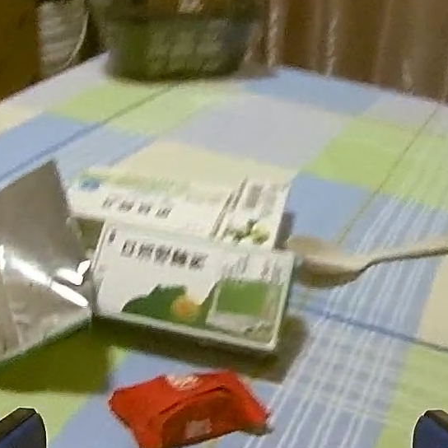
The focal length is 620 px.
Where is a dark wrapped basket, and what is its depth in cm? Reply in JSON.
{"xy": [178, 8], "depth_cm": 65.1}
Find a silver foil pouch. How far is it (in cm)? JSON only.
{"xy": [17, 276], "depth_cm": 31.7}
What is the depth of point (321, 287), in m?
0.400
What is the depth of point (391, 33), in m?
1.484
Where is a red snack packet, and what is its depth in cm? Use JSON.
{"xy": [190, 408], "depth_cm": 28.6}
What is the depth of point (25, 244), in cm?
33.5
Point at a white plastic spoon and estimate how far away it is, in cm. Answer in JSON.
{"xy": [363, 259], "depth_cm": 42.2}
